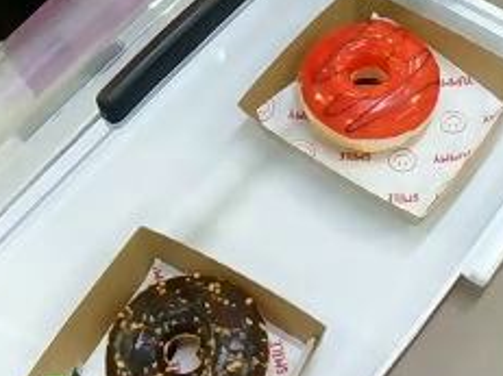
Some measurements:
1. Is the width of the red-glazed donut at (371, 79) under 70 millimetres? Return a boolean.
False
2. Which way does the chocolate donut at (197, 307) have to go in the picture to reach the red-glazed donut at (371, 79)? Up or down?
up
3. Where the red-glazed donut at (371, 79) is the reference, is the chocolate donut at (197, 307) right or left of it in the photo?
left
